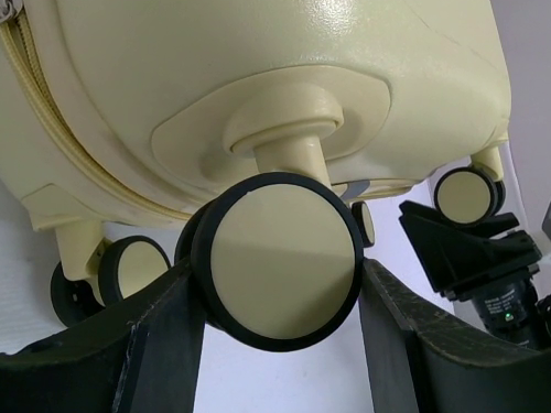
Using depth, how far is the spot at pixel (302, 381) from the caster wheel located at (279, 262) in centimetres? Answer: 33.5 centimetres
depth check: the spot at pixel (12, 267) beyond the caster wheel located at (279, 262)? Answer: yes
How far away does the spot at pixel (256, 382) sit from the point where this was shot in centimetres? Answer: 37.6 centimetres
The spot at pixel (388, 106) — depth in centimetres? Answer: 17.7 centimetres
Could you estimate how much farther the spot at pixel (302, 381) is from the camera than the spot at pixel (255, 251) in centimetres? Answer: 29.6 centimetres
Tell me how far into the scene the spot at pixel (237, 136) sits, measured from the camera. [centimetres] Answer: 14.4 centimetres
